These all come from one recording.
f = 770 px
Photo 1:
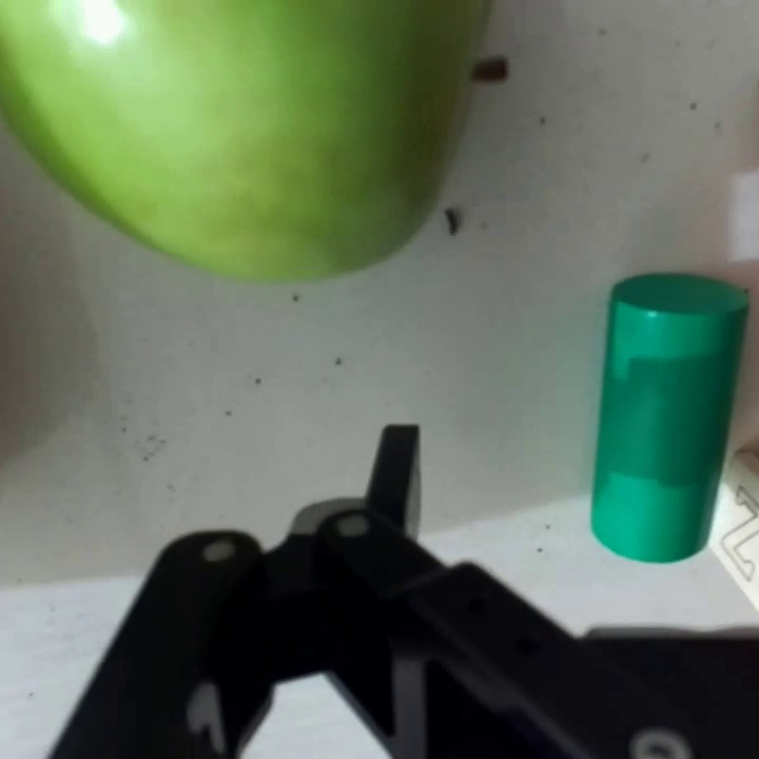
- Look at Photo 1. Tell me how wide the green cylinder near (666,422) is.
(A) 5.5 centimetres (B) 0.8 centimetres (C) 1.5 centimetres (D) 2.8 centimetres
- D
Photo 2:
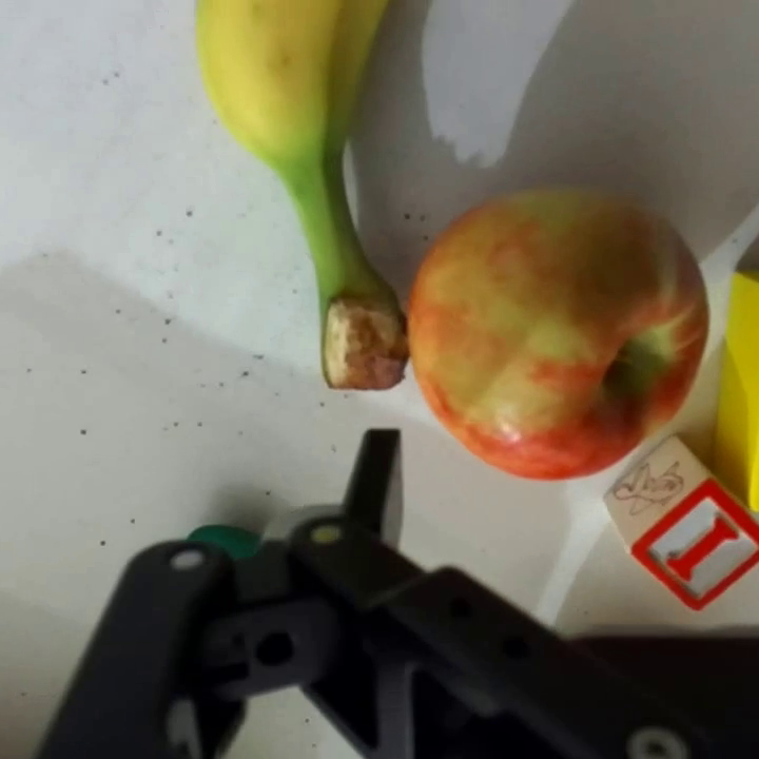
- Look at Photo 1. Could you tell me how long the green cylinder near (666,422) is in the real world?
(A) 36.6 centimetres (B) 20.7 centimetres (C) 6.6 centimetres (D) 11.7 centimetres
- C
